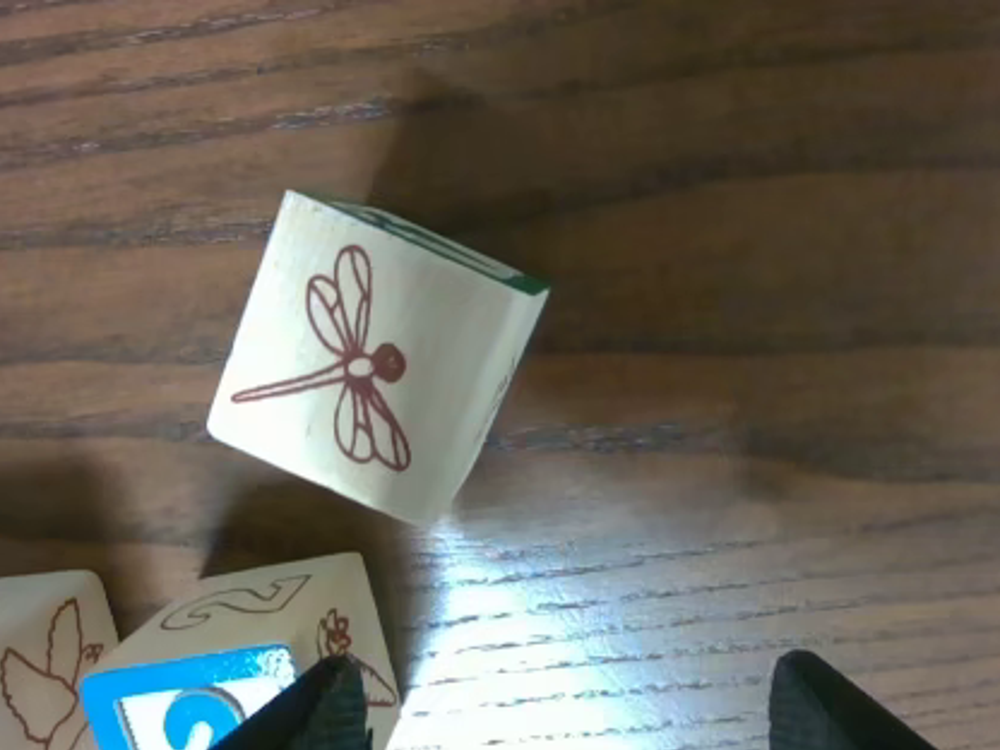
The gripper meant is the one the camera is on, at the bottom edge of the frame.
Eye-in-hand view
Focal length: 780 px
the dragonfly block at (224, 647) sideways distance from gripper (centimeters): 4 to the left
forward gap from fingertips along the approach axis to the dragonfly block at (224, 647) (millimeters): 6
